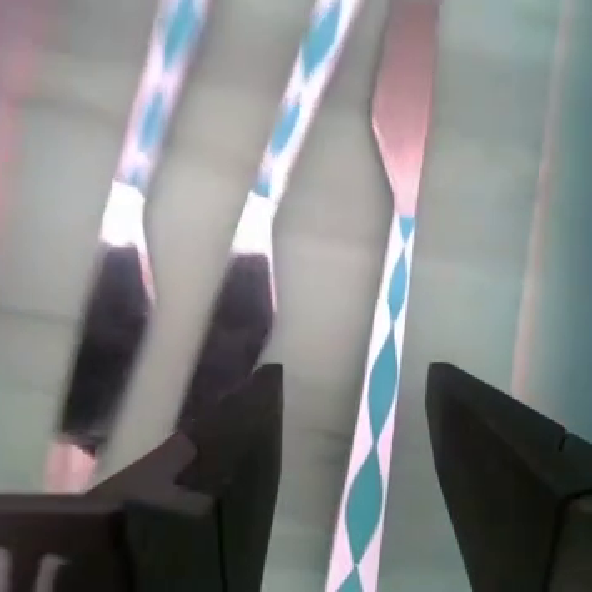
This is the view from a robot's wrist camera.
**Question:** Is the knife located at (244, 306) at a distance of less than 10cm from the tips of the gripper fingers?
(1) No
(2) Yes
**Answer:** 2

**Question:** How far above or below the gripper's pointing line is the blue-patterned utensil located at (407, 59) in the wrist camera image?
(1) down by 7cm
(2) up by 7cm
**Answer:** 2

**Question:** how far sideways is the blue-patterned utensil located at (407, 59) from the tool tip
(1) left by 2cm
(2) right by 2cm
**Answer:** 2

